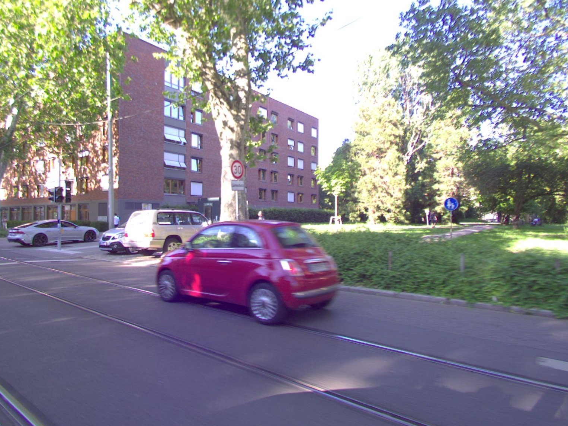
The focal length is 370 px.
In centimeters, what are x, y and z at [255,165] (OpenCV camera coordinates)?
(-115, -186, 1481)

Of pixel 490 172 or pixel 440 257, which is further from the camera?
pixel 490 172

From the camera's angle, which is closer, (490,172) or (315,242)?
(315,242)

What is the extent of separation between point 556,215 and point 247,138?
3535 inches

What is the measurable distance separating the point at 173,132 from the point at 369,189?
24.2 m

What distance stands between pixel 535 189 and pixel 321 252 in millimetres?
41746

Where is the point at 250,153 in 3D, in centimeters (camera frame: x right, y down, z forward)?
(-135, -234, 1488)

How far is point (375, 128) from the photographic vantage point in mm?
40638

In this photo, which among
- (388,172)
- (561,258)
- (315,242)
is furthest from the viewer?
(388,172)

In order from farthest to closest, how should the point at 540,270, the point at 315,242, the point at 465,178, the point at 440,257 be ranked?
the point at 465,178 → the point at 440,257 → the point at 540,270 → the point at 315,242

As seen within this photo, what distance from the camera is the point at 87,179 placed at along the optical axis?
41.2 meters

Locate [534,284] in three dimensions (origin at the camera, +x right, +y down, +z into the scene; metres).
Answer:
(4.40, 1.22, 6.92)

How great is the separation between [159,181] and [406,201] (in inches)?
1168

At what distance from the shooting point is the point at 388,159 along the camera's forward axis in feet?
134

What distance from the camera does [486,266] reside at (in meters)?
7.71

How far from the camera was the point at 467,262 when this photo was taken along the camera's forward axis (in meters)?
7.72

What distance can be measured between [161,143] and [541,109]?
116ft

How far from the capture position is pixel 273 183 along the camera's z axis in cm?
6085

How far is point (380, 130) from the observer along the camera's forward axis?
4026 centimetres

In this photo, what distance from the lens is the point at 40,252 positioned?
16.9 meters

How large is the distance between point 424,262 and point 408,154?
179 feet

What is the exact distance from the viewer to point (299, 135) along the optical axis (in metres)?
67.9
